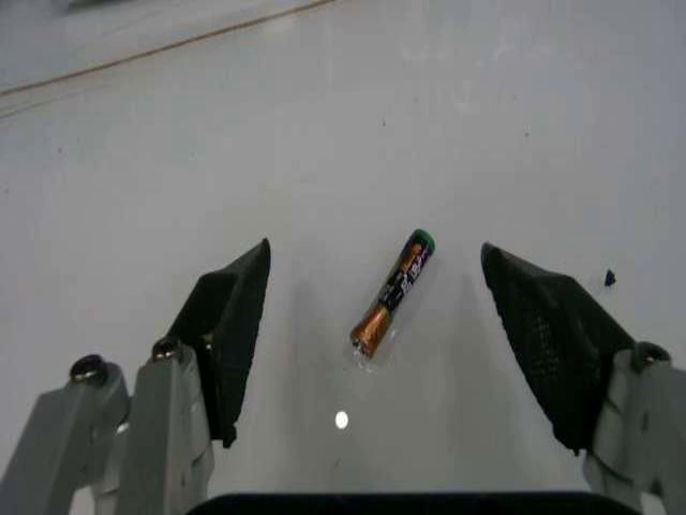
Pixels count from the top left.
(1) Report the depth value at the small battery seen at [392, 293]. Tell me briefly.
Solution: Approximately 12.4 centimetres.
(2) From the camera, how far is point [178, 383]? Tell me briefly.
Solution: 7.4 centimetres or so.
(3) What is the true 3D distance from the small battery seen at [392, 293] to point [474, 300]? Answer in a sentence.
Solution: It's about 3.0 centimetres.
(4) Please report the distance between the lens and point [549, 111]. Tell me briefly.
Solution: 16.1 centimetres, roughly.
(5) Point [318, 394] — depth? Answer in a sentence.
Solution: That's 11.9 centimetres.
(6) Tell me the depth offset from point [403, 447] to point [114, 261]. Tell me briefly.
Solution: 5.0 centimetres.
